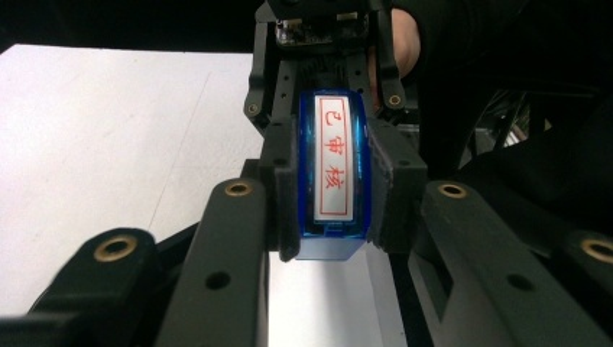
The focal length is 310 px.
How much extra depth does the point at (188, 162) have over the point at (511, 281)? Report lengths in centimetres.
26.3 centimetres

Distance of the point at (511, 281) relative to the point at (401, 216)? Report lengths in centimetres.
3.7 centimetres

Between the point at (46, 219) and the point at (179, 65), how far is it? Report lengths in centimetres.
26.9 centimetres

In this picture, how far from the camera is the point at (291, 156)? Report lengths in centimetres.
9.3 centimetres

